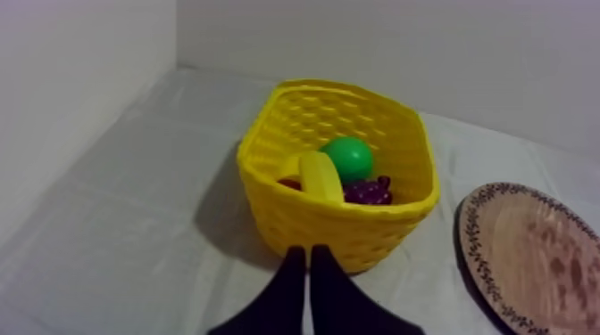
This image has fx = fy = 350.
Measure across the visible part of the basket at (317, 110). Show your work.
Physical size ≈ 18.2 cm
Edge pixels: (238, 151), (437, 200)
Size in pixels = √((437 - 238)² + (200 - 151)²) = 205 px
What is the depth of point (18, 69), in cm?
27.5
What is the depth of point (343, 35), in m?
0.610
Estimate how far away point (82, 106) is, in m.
0.414
